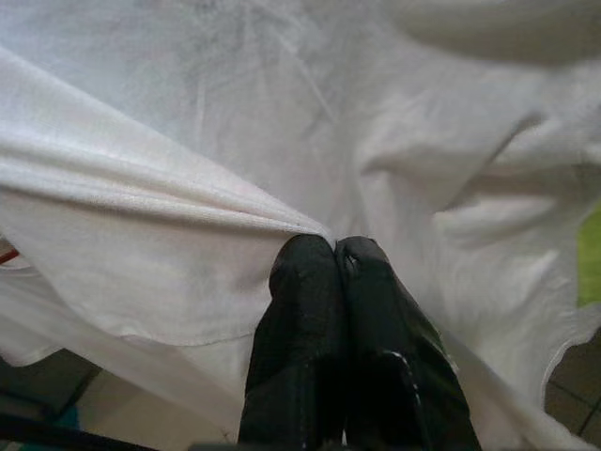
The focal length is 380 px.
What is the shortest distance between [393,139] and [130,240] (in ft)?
0.427

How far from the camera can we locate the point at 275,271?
0.079 meters

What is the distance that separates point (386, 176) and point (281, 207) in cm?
9.9

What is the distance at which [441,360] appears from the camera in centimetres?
6.3

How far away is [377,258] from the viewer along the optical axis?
79 millimetres

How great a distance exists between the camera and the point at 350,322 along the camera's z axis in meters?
0.065

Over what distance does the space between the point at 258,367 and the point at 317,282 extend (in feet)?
0.059

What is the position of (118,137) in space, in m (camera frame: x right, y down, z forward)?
(-0.052, -0.026, 0.108)

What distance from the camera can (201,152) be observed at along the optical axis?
12.0 centimetres

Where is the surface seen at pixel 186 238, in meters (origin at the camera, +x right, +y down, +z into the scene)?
(-0.032, 0.003, 0.106)

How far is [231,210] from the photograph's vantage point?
0.103 m

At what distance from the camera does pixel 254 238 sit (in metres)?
0.105

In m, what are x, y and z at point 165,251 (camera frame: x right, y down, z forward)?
(-0.038, 0.007, 0.107)

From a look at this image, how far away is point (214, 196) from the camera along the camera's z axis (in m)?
0.102

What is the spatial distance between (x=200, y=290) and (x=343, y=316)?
2.29 inches

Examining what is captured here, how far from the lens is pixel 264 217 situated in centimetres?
10.3
